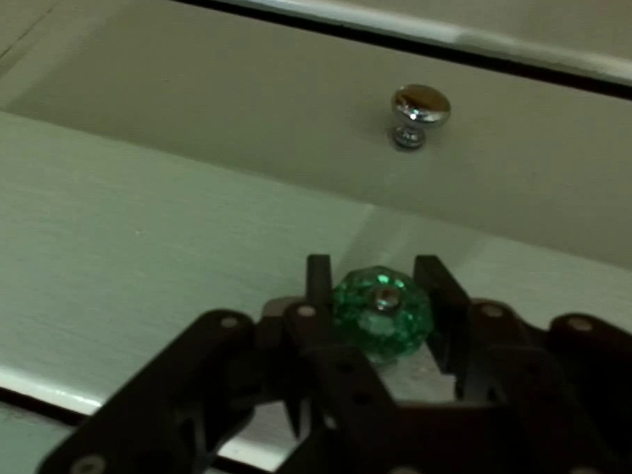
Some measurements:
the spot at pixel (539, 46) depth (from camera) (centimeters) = 34.1
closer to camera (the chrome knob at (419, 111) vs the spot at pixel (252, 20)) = chrome knob at (419, 111)
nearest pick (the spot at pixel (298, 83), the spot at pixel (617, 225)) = spot at pixel (617, 225)
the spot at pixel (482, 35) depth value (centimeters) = 34.1
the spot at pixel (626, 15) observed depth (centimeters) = 37.5
